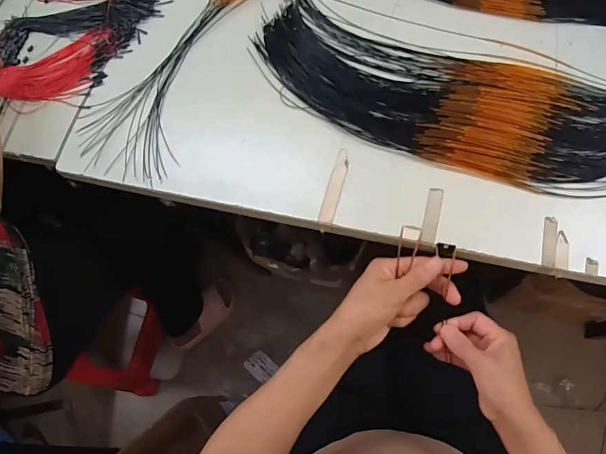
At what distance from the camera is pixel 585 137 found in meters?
0.403

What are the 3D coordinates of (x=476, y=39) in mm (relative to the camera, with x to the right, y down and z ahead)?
(205, -246, 478)

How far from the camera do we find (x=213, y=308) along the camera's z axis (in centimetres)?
118.5

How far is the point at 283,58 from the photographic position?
0.513 m

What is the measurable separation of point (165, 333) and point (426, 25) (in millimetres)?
1025

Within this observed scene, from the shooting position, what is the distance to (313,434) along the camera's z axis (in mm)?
559

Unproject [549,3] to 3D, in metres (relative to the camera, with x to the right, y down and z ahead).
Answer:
(0.313, -0.326, 0.464)

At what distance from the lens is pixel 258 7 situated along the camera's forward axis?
0.557 meters

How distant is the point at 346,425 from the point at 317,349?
0.259 metres

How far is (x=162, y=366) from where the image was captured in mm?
1137

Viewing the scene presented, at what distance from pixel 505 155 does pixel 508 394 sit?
246mm

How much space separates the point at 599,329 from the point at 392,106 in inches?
39.00

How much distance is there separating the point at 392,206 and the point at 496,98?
17.5 cm

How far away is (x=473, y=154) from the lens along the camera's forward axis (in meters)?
0.415

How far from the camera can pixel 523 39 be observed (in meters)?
0.465

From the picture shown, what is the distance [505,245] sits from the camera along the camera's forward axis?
0.385 metres

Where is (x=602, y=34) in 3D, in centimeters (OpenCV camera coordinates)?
(39.1, -28.6, 44.4)
